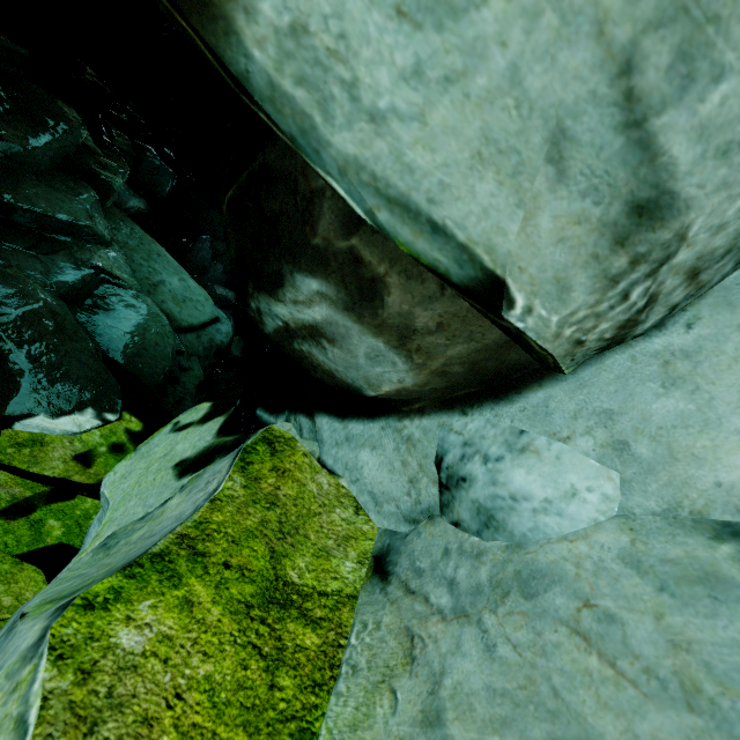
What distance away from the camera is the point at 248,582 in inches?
42.7

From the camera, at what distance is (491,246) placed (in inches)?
24.5

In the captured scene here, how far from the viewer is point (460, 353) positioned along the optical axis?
3.36 feet

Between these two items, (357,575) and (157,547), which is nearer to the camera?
(157,547)

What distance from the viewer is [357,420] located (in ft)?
5.52

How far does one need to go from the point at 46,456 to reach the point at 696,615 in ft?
26.3

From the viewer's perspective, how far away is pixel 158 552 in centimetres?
104

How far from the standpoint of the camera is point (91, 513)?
18.4 feet

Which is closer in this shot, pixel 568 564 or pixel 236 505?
pixel 568 564

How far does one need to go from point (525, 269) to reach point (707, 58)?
1.01 feet

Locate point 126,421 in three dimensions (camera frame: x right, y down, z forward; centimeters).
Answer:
(-485, 103, 738)

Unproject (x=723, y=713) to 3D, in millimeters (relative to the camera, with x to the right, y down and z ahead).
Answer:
(572, 557, 600)

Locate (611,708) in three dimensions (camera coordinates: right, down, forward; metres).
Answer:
(0.45, 0.63, 0.69)

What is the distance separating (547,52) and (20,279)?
10.7 m

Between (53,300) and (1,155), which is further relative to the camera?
(1,155)

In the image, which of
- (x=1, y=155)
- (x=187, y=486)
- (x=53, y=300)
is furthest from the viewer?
(x=1, y=155)

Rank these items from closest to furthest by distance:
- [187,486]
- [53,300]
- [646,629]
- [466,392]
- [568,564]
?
[646,629] < [568,564] < [466,392] < [187,486] < [53,300]

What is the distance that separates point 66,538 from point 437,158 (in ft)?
22.5

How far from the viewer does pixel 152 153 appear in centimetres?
1686

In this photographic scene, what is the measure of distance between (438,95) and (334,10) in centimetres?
18

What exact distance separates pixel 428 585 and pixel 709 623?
648 mm

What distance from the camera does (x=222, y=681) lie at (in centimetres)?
87

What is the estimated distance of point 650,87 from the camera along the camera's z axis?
0.46 m
